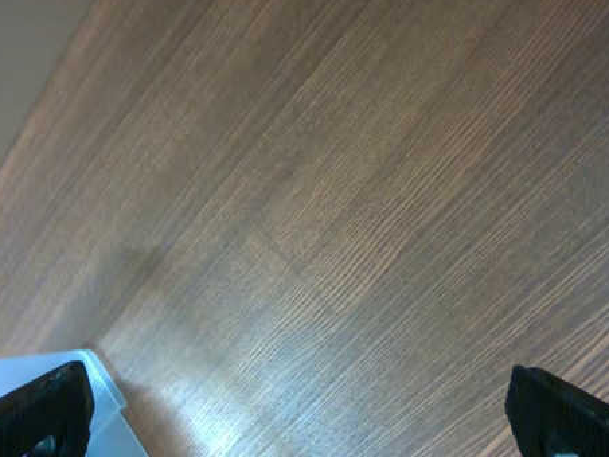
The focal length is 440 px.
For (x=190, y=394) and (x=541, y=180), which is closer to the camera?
(x=541, y=180)

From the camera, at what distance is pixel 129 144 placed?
15.64 inches

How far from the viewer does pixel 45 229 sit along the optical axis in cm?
43.4

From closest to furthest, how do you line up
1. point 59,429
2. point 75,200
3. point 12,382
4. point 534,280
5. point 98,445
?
1. point 59,429
2. point 534,280
3. point 12,382
4. point 98,445
5. point 75,200

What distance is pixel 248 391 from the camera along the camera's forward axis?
0.337m

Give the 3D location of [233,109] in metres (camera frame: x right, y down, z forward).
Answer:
(-0.058, -0.097, 0.356)

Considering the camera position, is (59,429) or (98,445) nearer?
(59,429)

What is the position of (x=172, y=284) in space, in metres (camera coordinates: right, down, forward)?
(-0.111, 0.047, 0.370)

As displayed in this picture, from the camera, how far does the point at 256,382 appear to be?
1.099ft

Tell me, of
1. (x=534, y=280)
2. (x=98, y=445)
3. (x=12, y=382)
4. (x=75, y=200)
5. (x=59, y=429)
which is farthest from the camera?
(x=75, y=200)

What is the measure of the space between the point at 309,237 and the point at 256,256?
0.154ft

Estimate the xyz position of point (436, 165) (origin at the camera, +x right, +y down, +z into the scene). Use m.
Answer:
(0.089, -0.042, 0.292)

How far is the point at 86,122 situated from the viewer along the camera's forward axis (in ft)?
1.377

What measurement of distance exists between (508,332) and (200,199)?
0.250m

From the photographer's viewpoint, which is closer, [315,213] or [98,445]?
[315,213]

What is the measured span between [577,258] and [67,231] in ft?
1.393

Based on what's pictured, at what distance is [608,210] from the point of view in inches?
9.94

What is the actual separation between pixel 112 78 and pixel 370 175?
0.885ft

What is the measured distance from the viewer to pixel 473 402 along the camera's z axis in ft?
0.902

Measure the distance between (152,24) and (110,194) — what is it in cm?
15.9

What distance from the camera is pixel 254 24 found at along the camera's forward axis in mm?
353

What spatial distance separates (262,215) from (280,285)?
5.6 cm

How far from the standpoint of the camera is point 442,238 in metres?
0.288
